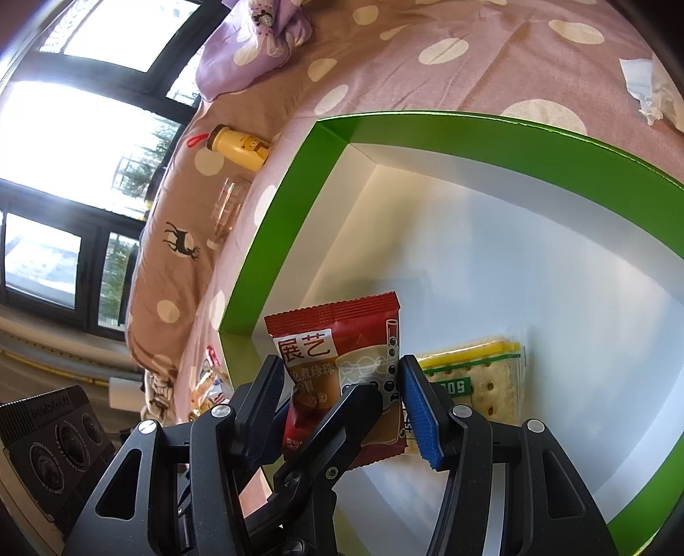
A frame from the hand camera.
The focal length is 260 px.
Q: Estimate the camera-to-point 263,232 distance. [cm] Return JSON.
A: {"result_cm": 19.4}
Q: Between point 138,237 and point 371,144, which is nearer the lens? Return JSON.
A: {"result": "point 371,144"}
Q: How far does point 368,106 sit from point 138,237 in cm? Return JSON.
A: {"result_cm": 121.5}
